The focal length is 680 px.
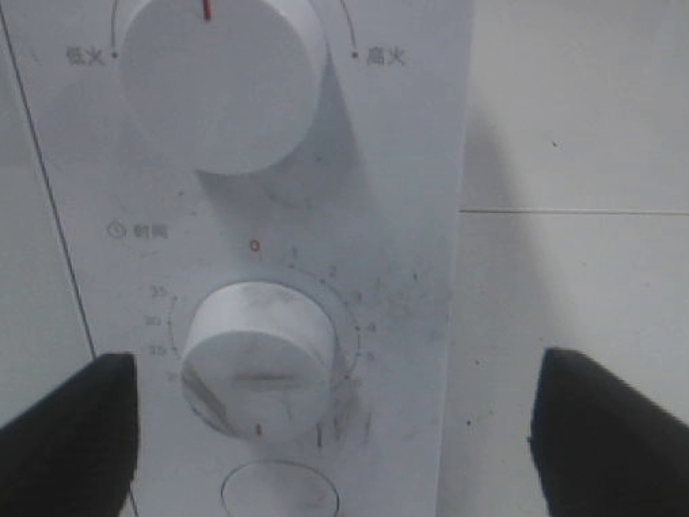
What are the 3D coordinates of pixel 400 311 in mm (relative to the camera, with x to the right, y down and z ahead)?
(14, 13, 167)

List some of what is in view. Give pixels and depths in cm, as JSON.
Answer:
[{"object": "timer knob", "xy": [258, 361], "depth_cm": 15.6}]

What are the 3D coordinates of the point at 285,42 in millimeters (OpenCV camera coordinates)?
(-10, -37, 116)

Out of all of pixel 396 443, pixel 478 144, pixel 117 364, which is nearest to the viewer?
pixel 117 364

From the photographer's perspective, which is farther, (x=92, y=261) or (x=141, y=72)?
(x=92, y=261)

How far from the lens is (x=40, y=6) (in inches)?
5.12

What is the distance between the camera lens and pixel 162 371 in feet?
0.595

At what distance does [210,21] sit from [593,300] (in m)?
0.305

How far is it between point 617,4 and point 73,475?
0.971 metres

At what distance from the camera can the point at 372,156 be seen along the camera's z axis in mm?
144

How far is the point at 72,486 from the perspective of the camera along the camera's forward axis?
3.67 inches

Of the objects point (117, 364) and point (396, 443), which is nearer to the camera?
point (117, 364)

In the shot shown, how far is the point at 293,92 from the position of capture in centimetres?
12.0

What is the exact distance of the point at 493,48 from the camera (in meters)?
0.745

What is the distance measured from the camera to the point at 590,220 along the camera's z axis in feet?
1.443

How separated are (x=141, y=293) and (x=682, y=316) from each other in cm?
29.6

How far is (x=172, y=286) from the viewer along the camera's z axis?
16.6cm

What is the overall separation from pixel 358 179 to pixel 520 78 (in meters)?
0.564
